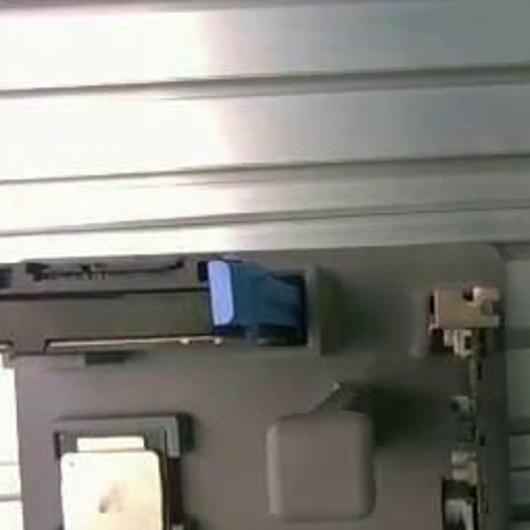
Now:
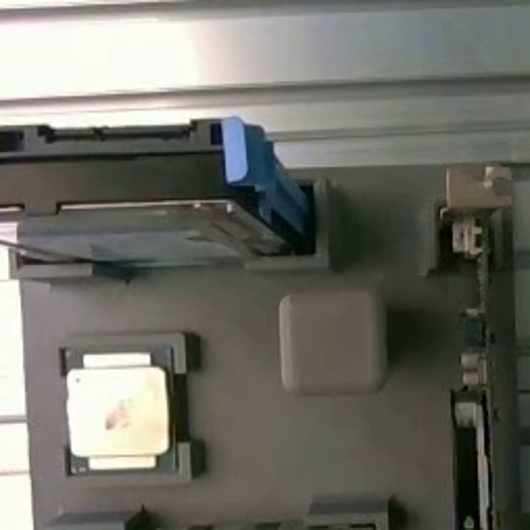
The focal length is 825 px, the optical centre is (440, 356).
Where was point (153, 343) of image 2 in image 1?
[146, 426]
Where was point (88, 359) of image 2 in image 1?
[82, 443]
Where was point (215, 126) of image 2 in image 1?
[202, 264]
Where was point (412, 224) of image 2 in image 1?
[404, 300]
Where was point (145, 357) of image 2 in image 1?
[138, 441]
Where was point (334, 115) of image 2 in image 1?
[327, 196]
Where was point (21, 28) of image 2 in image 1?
[15, 109]
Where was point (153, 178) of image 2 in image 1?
[141, 316]
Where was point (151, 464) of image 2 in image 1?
out of view
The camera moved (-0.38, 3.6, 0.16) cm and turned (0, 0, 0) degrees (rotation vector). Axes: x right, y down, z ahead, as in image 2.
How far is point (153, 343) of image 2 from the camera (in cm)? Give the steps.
In image 1: (146, 426)
Lens distortion: small
Corrected for the turn = (146, 426) rotated by (0, 0, 0) degrees = (146, 426)
Disparity in y = 426 − 343 = 83 px
Pixels from centre = 426 − 356 = 70 px
Depth = (focal length × move down − pixels from centre × move ahead) / disparity = (825 × 3.6 − 70 × 0.16) / 83 = (2970 − 11.2) / 83 = 2958.8 / 83 = 35.6 cm
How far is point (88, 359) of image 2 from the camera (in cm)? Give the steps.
In image 1: (82, 443)
Lens distortion: small
Corrected for the turn = (82, 443) rotated by (0, 0, 0) degrees = (82, 443)
Disparity in y = 443 − 359 = 84 px
Pixels from centre = 443 − 356 = 87 px
Depth = (focal length × move down − pixels from centre × move ahead) / disparity = (825 × 3.6 − 87 × 0.16) / 84 = (2970 − 13.92) / 84 = 2956.08 / 84 = 35.2 cm
